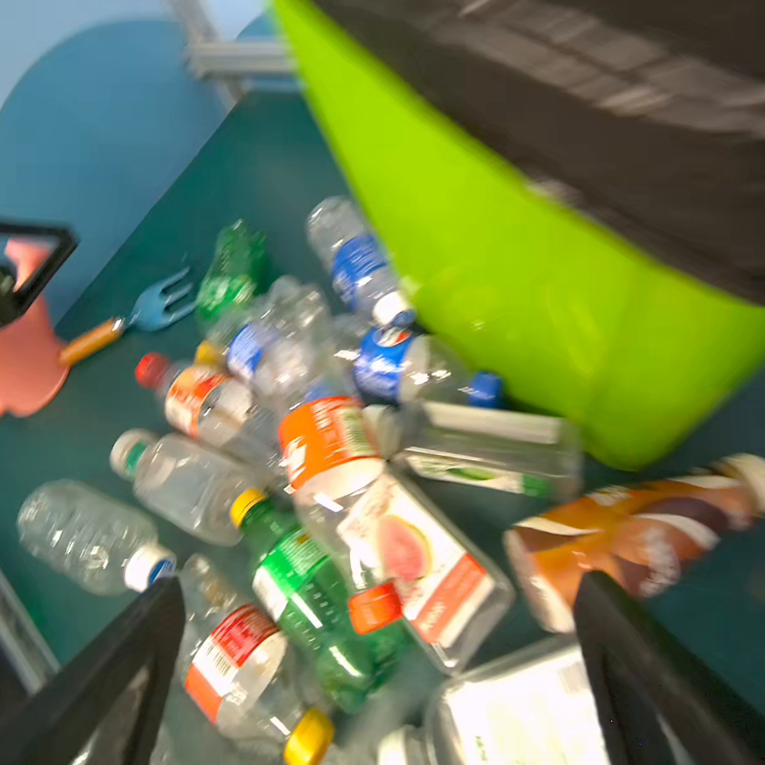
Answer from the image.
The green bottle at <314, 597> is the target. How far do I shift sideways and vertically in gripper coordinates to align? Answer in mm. The gripper should go 31 millimetres left and 171 millimetres down.
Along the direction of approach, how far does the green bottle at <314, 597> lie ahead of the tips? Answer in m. 0.123 metres from the fingertips.
